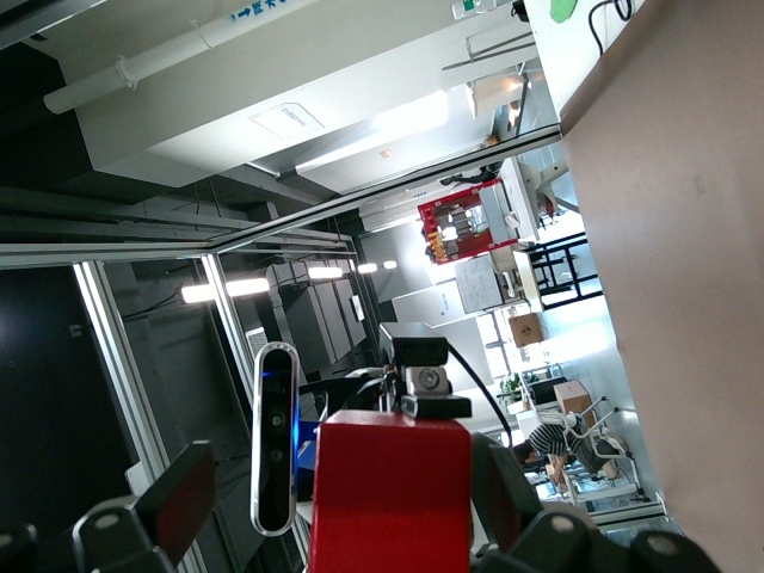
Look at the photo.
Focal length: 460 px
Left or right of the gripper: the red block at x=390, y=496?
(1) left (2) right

(2)

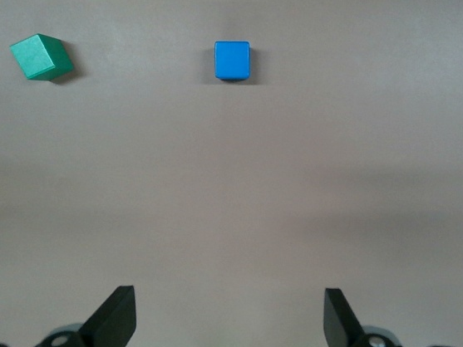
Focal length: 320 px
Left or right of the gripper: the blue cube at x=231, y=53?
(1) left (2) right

(1)

